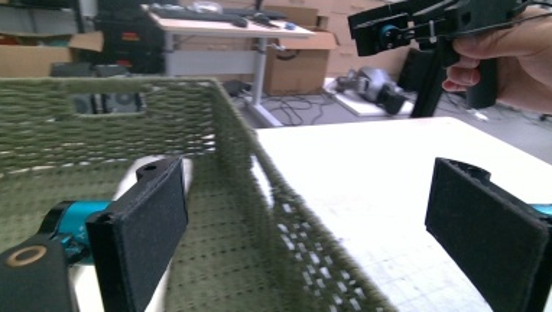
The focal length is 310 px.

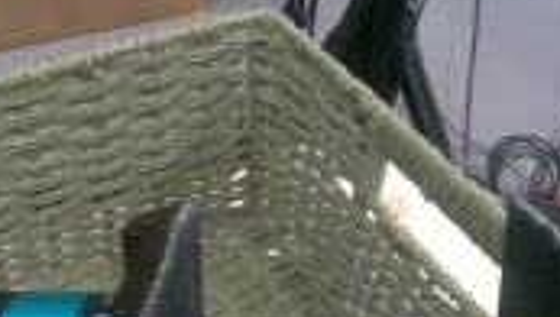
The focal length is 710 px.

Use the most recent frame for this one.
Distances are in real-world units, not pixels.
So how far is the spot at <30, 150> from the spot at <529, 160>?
135.1 cm

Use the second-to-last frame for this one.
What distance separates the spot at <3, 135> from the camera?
34.9 cm

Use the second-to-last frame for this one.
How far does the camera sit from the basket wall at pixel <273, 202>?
24.5 cm

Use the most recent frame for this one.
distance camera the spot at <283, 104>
31.6 cm

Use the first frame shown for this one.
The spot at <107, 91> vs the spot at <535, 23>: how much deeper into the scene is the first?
14.2 cm

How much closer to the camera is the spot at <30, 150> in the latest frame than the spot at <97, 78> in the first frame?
7.6 cm

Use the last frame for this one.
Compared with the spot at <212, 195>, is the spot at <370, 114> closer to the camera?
Yep

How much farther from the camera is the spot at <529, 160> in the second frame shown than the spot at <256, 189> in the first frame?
118.1 cm

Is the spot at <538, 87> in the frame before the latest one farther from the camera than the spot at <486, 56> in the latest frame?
Nope

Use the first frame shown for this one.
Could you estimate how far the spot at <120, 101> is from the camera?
161.1 cm

